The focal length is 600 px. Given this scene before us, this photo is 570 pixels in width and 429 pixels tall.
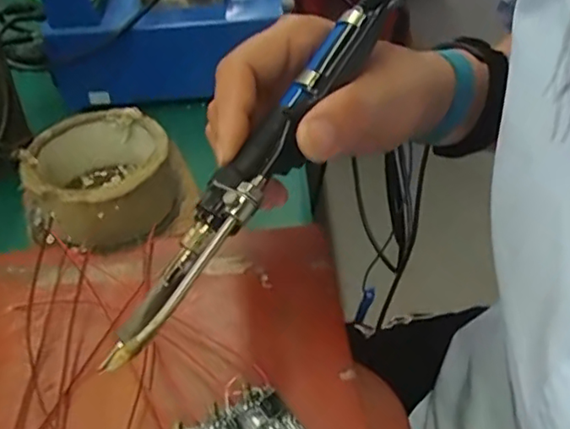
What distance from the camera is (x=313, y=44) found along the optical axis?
0.885 feet

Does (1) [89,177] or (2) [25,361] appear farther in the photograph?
(1) [89,177]

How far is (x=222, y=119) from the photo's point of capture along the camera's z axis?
0.252m

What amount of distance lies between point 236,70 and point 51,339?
0.490 feet

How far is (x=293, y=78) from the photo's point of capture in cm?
26.8

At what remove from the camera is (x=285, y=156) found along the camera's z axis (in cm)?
23.8

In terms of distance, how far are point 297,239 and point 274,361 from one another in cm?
7.7

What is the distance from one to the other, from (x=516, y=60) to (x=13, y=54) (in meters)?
0.349

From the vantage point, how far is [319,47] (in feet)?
0.886

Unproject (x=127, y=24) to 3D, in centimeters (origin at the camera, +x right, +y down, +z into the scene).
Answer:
(-11.3, -13.5, 42.7)

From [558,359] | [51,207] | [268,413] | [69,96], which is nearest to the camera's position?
[558,359]

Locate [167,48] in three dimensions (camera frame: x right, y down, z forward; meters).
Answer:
(-0.096, -0.135, 0.489)

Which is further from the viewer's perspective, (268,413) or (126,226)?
(126,226)

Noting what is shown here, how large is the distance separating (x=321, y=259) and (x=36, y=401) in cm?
14.6

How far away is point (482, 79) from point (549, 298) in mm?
159

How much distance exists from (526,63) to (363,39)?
8.2 cm

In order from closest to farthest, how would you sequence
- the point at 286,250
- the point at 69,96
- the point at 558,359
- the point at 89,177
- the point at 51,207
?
the point at 558,359
the point at 286,250
the point at 51,207
the point at 89,177
the point at 69,96

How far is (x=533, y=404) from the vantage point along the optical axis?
0.782ft

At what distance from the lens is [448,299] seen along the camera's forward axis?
2.040 ft

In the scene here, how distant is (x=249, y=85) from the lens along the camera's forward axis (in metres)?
0.256

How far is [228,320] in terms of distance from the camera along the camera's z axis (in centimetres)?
28.7

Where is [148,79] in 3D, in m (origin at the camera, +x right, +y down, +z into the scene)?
(-0.114, -0.113, 0.500)

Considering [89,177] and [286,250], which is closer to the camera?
[286,250]
